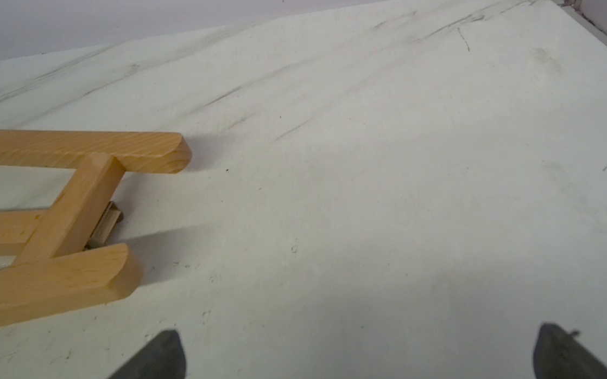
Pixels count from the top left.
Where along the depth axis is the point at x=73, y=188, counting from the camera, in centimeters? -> 21.0 centimeters
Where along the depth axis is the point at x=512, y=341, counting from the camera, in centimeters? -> 15.2 centimeters
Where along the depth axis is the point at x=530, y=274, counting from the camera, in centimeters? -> 16.5 centimeters
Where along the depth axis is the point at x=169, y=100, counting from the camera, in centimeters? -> 29.9 centimeters
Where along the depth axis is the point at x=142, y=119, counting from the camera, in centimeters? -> 29.0 centimeters
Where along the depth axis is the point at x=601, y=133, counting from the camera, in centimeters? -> 20.5 centimeters
